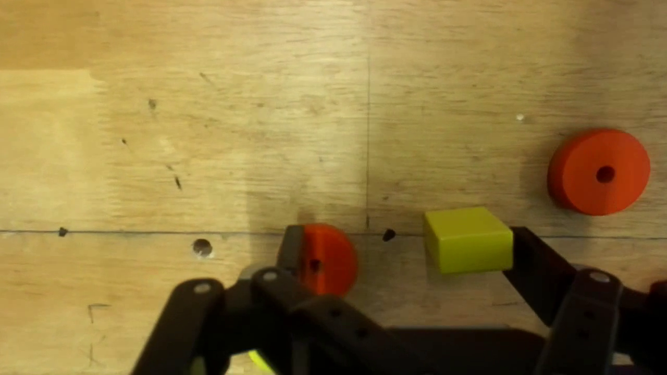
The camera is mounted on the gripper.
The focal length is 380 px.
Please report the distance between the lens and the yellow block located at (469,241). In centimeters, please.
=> Approximately 14.1 cm
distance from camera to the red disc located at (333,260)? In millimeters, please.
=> Approximately 169 mm
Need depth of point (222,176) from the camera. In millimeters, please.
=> Approximately 176 mm
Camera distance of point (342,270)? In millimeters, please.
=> Approximately 170 mm
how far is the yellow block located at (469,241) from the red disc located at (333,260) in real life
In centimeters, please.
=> Approximately 5.8 cm
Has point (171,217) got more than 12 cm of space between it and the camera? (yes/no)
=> Yes
